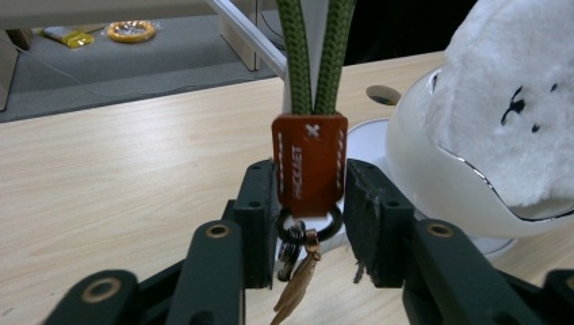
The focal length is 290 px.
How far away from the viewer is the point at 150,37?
187.3cm

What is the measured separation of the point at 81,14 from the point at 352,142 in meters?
1.447

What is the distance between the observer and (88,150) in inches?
10.55

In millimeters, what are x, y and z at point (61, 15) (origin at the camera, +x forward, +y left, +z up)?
(1201, 929, 606)

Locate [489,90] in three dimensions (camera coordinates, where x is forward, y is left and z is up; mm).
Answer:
(166, -115, 41)

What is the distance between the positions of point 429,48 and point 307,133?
1343 millimetres

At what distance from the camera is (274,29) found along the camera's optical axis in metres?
1.973

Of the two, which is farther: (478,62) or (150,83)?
(150,83)

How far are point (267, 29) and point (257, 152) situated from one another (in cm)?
190.8

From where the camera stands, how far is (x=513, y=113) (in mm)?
180

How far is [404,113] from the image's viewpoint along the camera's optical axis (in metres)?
0.208

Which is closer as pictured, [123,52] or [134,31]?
[123,52]

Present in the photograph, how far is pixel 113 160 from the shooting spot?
10.36 inches

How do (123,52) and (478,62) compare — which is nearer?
(478,62)

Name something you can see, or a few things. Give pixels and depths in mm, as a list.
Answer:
- gold charm (298, 285): 94 mm

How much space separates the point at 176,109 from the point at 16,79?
5.476 ft

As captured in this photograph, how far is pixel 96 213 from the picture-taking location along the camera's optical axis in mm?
223

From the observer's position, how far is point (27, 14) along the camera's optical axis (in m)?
1.158
